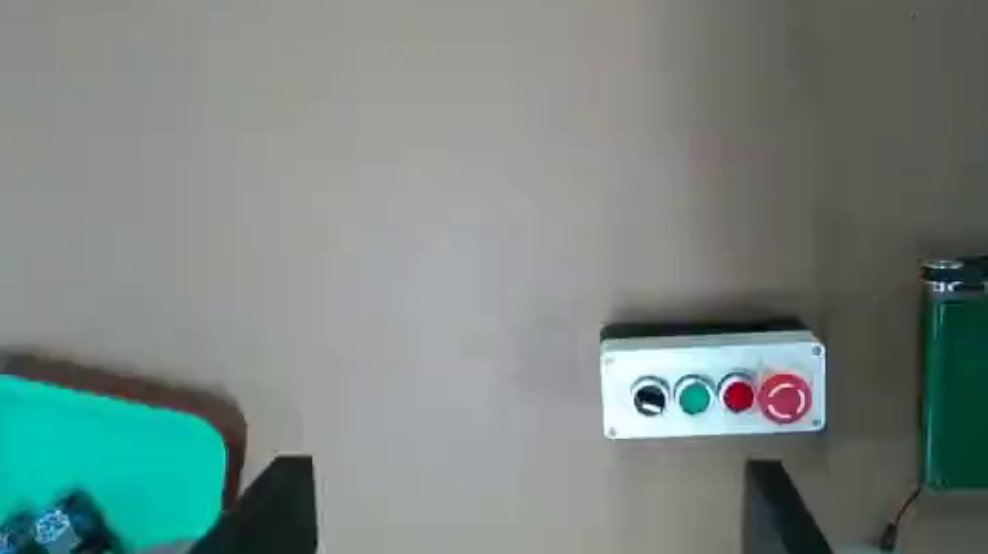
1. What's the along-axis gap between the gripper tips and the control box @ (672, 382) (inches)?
15.5 inches
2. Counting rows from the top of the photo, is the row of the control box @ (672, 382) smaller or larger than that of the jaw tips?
Smaller
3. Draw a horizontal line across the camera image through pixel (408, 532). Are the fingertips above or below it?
Above
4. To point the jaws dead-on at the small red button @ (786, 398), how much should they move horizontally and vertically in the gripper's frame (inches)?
6.3 inches right; 4.7 inches down
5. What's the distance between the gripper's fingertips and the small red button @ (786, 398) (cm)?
42.9 centimetres
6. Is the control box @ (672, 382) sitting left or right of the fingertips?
Right
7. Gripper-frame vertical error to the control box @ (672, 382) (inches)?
4.5 inches down
